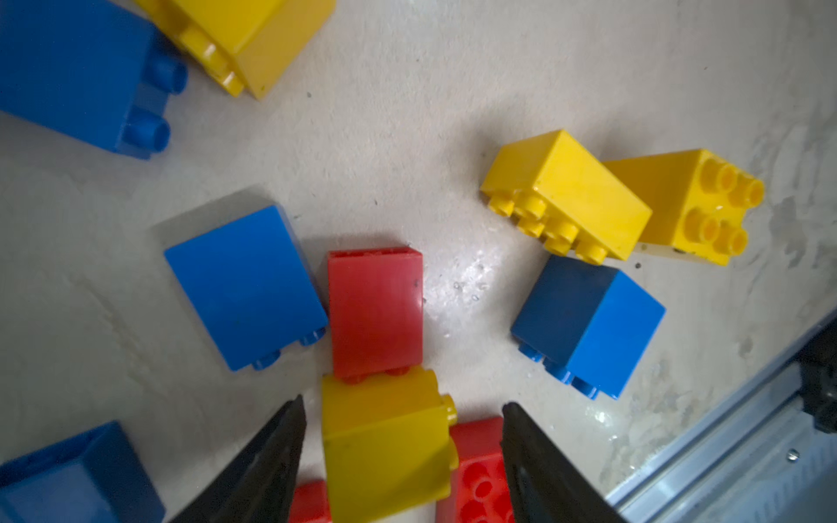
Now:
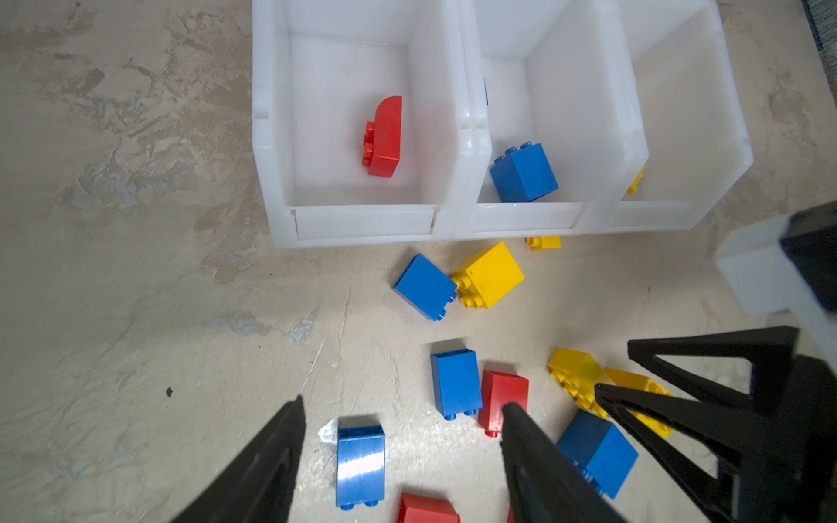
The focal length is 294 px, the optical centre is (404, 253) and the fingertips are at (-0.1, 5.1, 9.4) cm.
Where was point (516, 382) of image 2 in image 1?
[396, 262]
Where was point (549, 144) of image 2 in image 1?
out of view
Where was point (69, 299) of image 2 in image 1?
out of view
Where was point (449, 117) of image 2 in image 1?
out of view
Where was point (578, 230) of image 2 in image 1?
out of view
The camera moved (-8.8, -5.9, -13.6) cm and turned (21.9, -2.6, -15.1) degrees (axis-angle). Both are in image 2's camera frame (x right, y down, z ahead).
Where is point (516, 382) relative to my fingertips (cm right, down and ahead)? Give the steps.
Same point in image 1: (396, 262)
Lens distortion: small
Corrected for the turn = (396, 262) rotated by (-21.9, 2.6, 15.1) degrees = (391, 379)
Disparity in x = 391 - 516 = -125 px
Pixels from centre = 391 - 404 = -13 px
Depth = (focal length × move right - pixels from centre × move ahead) / disparity = (294 × (-8.8) - (-13) × (-13.6)) / (-125) = (-2587.2 - 176.8) / (-125) = -2764 / (-125) = 22.1 cm
Right of the camera ≈ 8.5 cm
Down from the camera ≈ 9.2 cm
From the fingertips = (right, down, depth) - fingertips = (8.5, 9.2, 22.1) - (-0.1, 5.1, 9.4) = (8.6, 4.1, 12.7) cm
Between the fingers? no
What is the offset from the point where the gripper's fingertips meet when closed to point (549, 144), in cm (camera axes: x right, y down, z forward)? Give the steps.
Same point in image 1: out of view, so can't triangulate
Depth by eye ≈ 26.5 cm
Right of the camera ≈ 13.1 cm
Down from the camera ≈ -9.2 cm
From the fingertips = (right, down, depth) - fingertips = (13.1, -9.2, 26.5) - (-0.1, 5.1, 9.4) = (13.2, -14.3, 17.1) cm
Between the fingers? no
